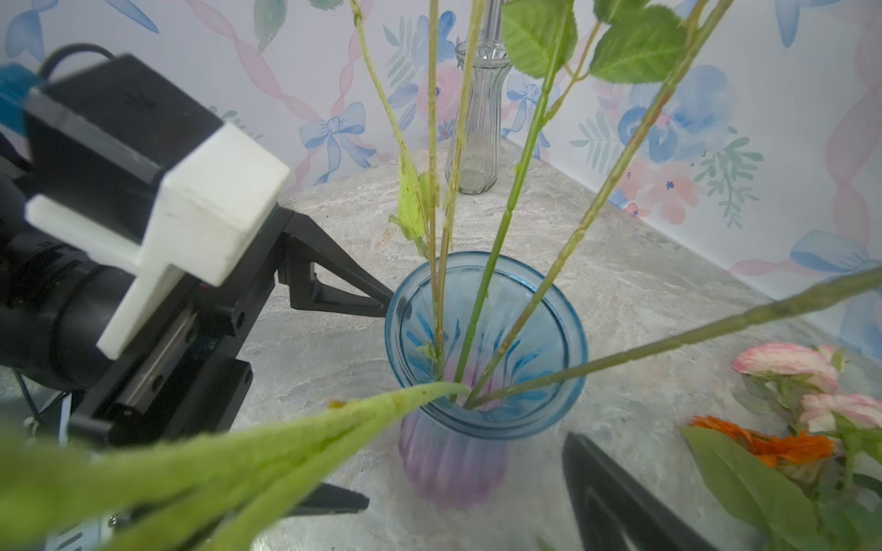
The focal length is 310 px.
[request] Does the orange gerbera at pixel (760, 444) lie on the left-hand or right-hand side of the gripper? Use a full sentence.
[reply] With the gripper as reference, the orange gerbera at pixel (760, 444) sits to the right.
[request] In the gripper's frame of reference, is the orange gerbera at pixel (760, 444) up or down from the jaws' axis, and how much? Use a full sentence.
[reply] The up/down move of the end effector in its own frame that lines it up with the orange gerbera at pixel (760, 444) is 15.7 centimetres down.
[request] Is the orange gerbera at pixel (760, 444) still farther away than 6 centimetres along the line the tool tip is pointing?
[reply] Yes
